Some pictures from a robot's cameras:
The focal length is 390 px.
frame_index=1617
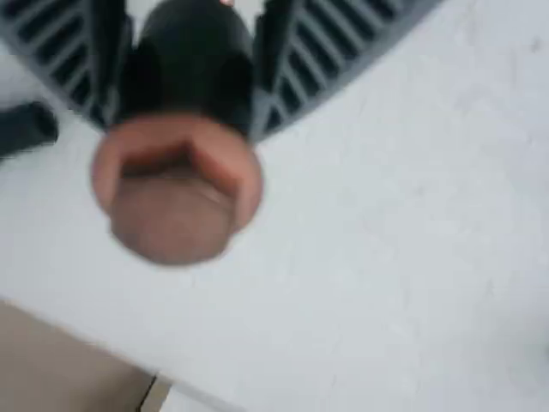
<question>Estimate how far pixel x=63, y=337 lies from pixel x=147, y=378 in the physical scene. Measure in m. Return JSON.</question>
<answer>{"value_m": 0.068}</answer>
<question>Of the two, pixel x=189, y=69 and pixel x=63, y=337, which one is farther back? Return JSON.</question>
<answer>{"value": "pixel x=63, y=337"}</answer>
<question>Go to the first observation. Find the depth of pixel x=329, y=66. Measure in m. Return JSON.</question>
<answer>{"value_m": 0.103}</answer>
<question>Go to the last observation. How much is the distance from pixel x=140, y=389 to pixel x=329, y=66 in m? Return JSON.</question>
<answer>{"value_m": 0.239}</answer>
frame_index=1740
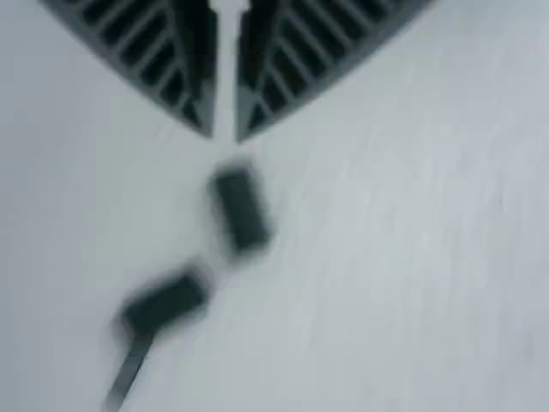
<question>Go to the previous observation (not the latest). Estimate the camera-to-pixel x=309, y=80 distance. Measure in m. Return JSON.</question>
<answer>{"value_m": 0.109}</answer>
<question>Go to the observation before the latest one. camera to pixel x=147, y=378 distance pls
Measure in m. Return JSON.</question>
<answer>{"value_m": 0.256}</answer>
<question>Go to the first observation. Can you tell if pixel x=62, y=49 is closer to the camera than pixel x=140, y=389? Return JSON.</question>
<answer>{"value": true}</answer>
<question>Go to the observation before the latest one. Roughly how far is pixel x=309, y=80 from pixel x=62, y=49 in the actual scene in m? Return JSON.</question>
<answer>{"value_m": 0.066}</answer>
